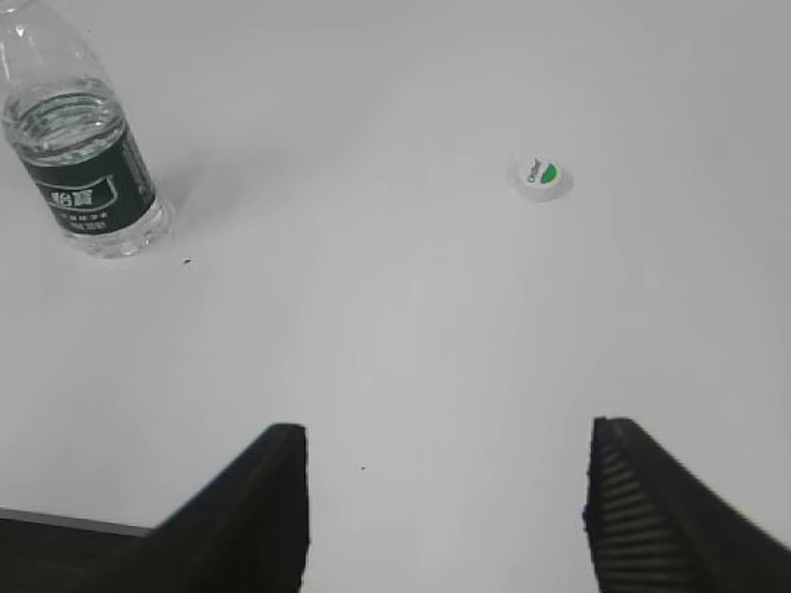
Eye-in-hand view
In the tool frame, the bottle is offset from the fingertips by 0.19m left, 0.01m up and 0.28m forward.
